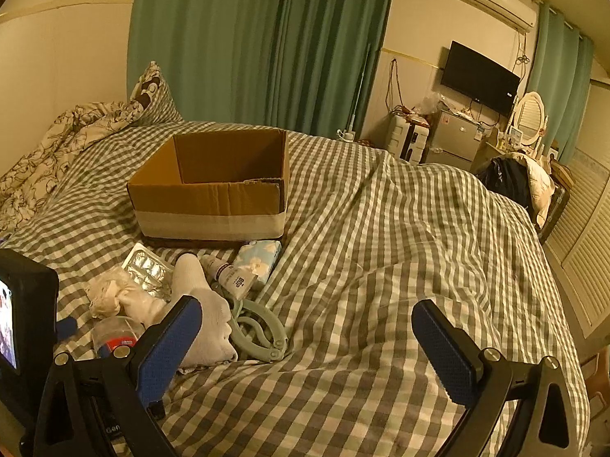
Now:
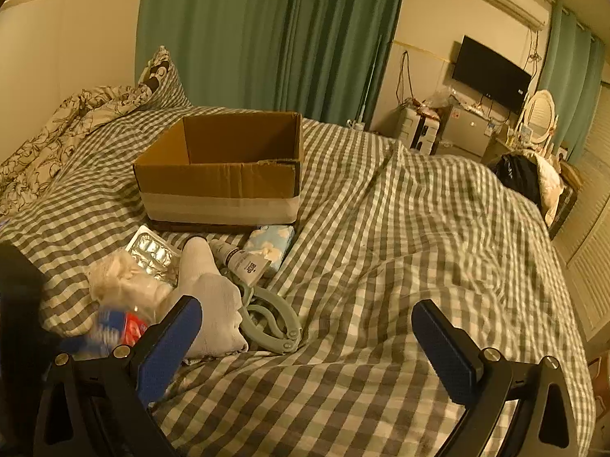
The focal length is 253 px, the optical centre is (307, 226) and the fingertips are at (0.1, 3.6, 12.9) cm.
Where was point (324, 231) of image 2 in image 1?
[310, 244]
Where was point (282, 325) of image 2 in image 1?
[269, 336]
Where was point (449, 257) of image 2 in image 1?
[430, 267]
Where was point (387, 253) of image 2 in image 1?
[371, 264]
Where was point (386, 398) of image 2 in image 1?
[362, 401]
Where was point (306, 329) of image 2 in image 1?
[291, 338]
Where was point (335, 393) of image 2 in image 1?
[315, 397]
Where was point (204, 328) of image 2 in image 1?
[201, 331]
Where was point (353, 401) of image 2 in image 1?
[332, 404]
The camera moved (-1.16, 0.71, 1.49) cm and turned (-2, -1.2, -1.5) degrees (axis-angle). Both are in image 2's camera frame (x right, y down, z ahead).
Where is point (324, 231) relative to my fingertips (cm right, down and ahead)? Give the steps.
Same point in image 1: (310, 244)
Lens distortion: too large to triangulate
Estimated depth ≈ 33.3 cm
Right of the camera = (x - centre x) · depth / focal length = (324 - 307) · 33.3 / 253 = 2.2 cm
Down from the camera = (y - centre y) · depth / focal length = (231 - 226) · 33.3 / 253 = 0.7 cm
From the fingertips = (right, down, depth) - fingertips = (2.2, 0.7, 33.3) - (0.1, 3.6, 12.9) = (2.1, -2.9, 20.4) cm
Is that point where the fingertips would close? no
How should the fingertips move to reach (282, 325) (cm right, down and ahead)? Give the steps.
Same point in image 1: (269, 336)
Lens distortion: too large to triangulate
Estimated depth ≈ 21.5 cm
Right of the camera ≈ -2.2 cm
Down from the camera ≈ 9.0 cm
From the fingertips = (right, down, depth) - fingertips = (-2.2, 9.0, 21.5) - (0.1, 3.6, 12.9) = (-2.3, 5.4, 8.6) cm
Is that point where the fingertips would close? no
